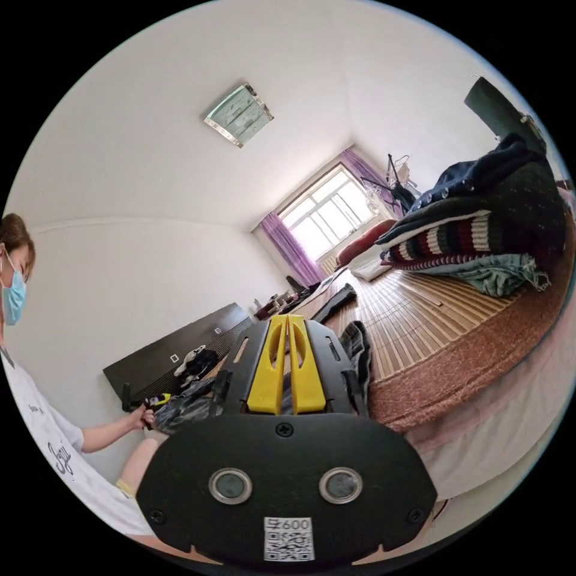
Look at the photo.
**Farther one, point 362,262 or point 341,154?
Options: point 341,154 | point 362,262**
point 341,154

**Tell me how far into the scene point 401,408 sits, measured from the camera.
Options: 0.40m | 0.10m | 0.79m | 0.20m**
0.10m

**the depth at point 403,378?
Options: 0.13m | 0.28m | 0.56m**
0.13m

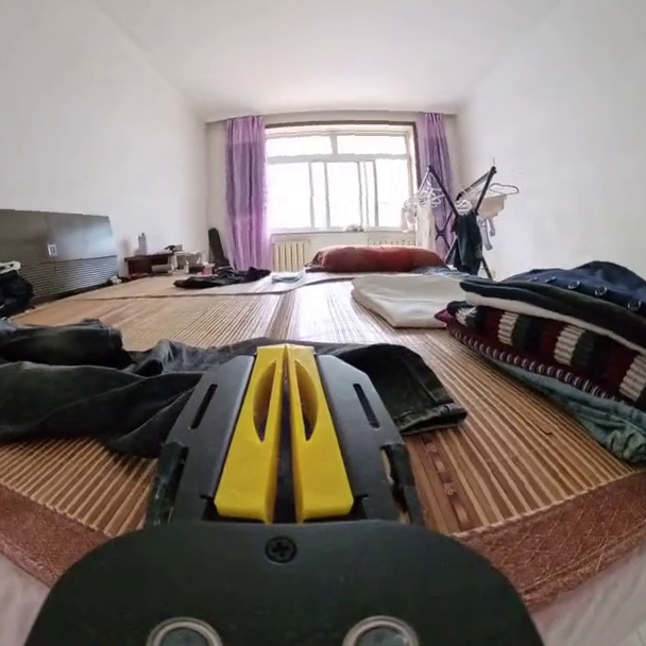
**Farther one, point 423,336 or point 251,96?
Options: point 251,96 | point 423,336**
point 251,96

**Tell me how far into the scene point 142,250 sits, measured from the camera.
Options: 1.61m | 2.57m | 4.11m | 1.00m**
2.57m

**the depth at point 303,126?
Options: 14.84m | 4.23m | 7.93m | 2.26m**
4.23m

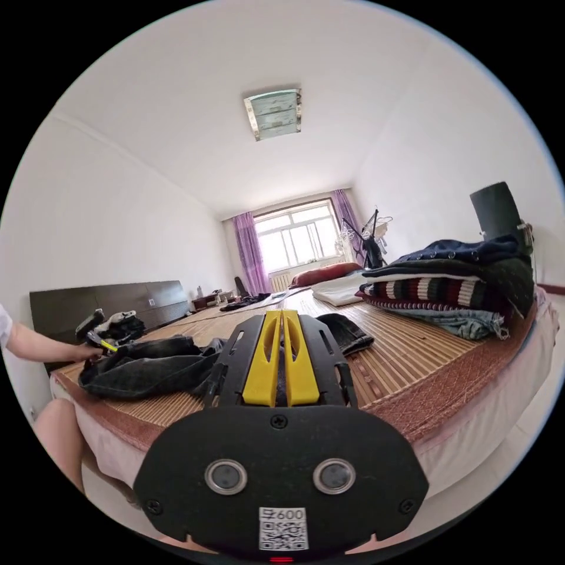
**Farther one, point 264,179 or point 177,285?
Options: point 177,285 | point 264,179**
point 264,179

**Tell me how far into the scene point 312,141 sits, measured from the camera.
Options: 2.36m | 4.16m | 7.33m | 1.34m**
2.36m

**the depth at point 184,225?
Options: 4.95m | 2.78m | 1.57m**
2.78m

